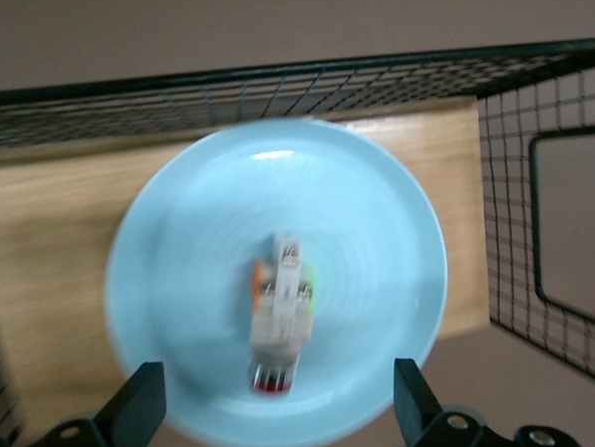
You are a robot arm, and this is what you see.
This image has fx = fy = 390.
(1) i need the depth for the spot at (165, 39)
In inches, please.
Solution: 13.9 inches.
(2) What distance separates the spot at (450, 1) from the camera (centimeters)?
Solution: 38.9 centimeters.
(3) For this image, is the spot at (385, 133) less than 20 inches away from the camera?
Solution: Yes.
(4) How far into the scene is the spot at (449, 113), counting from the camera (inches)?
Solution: 10.3 inches.
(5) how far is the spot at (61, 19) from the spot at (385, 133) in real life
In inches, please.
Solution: 11.6 inches.
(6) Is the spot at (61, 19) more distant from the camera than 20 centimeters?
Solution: Yes.
